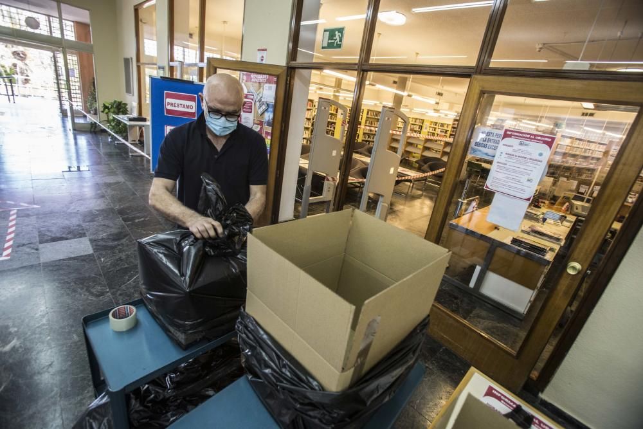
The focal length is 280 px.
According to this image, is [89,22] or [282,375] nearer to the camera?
[282,375]

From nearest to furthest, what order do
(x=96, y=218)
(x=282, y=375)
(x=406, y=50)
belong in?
(x=282, y=375) → (x=96, y=218) → (x=406, y=50)

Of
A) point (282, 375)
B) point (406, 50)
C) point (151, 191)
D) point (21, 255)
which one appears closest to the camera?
point (282, 375)

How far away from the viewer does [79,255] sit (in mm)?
2789

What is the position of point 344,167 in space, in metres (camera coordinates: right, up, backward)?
(0.25, 0.50, -2.98)

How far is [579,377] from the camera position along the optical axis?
1729 mm

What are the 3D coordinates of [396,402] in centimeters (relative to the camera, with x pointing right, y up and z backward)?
(24, -61, -91)

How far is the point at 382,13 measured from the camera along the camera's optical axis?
3.21 metres

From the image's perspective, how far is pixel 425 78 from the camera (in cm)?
1066

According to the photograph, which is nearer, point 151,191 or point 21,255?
point 151,191

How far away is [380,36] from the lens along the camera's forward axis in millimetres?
5906

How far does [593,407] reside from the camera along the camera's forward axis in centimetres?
171

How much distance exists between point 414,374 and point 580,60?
1929 millimetres

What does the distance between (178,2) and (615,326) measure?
7265mm

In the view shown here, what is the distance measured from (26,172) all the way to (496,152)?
6.68 meters

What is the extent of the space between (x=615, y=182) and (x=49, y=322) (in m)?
3.60

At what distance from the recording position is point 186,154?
160cm

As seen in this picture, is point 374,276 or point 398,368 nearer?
point 398,368

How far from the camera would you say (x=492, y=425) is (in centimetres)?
74

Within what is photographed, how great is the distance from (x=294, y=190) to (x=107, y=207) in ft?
8.41

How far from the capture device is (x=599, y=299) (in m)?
1.59

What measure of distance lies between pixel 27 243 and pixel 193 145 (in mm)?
2651

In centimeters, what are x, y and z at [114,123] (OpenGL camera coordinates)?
(-576, 254, -788)
